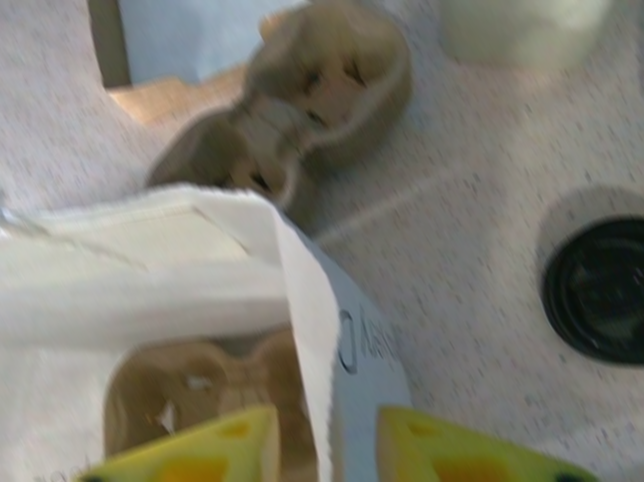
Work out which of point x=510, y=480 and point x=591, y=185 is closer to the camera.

point x=510, y=480

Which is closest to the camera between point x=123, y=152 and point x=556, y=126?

point x=556, y=126

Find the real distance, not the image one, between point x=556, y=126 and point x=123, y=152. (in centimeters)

38.1

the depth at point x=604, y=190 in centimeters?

33.5

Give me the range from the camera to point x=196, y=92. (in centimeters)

42.4

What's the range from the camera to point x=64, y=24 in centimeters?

51.8

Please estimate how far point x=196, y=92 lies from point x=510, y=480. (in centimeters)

42.1

